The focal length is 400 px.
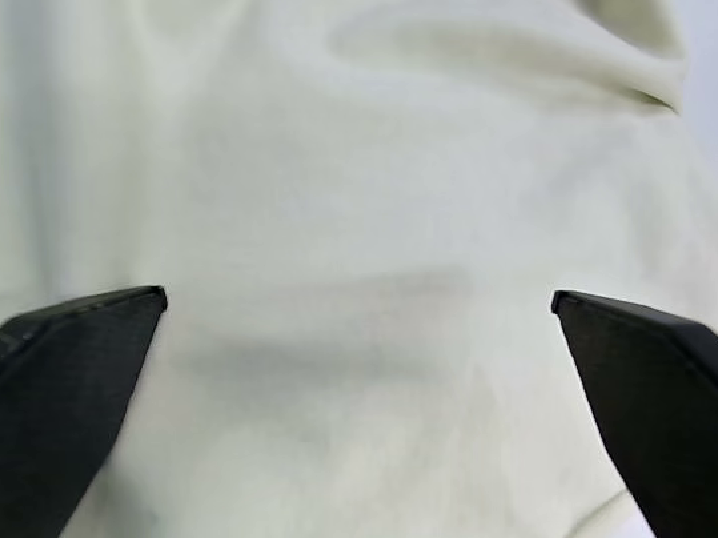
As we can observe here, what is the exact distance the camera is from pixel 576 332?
90 millimetres

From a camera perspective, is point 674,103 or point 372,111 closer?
point 372,111

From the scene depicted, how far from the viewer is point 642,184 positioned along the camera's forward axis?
0.168 metres

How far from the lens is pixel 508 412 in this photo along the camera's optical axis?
12.6cm

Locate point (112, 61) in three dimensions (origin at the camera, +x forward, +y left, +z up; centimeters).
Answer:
(10.9, 6.6, 5.5)

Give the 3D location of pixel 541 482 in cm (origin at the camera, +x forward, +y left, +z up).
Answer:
(12.5, -5.7, -6.6)

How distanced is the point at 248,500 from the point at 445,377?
2.47 inches

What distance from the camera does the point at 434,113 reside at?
5.60 inches

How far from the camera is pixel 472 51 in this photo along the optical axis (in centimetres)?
15.2

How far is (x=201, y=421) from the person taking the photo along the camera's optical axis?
0.324 feet

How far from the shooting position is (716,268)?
0.173 metres

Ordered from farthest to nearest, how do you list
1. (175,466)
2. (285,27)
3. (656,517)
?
(285,27), (175,466), (656,517)

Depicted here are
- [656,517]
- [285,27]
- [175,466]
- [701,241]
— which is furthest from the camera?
[701,241]

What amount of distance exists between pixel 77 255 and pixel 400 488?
104 millimetres

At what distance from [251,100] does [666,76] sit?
7.63 inches

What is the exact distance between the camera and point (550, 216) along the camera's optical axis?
0.488 ft

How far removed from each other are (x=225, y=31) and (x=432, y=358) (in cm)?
11.6

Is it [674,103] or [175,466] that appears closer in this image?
[175,466]

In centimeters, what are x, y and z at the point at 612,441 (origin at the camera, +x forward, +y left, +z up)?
(7.7, -4.9, -3.3)

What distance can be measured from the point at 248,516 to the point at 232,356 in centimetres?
3.8

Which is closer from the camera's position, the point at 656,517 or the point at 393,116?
the point at 656,517

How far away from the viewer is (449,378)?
12.3cm

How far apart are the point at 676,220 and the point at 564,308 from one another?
0.387ft
